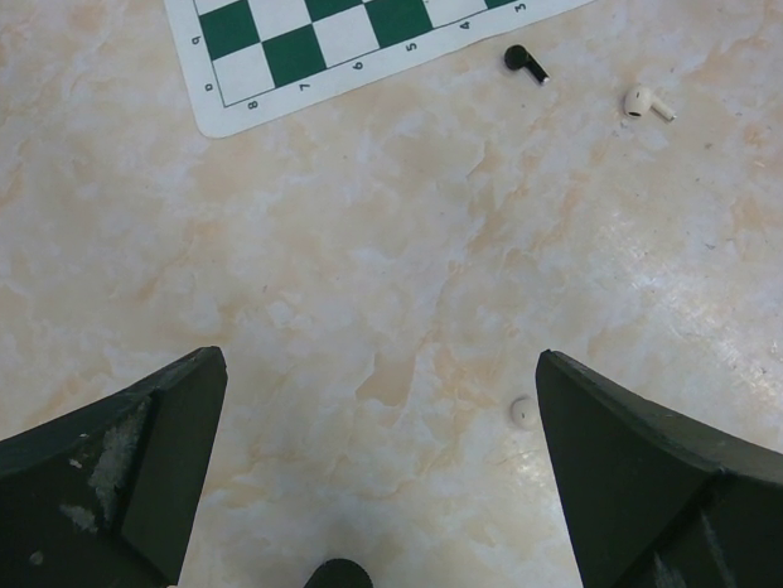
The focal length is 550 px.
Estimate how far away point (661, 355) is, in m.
0.310
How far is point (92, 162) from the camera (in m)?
0.376
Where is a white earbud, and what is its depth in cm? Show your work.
Pixel: (639, 100)
Edges: (624, 99), (665, 104)
Size in the image = sqrt((665 - 624)**2 + (104 - 99)**2) = 41 px
Actual size ~ 2.6 cm
Distance from the camera = focal length * actual size / size in the image = 550 * 2.6 / 41 = 34.9 cm
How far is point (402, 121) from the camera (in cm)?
35.0
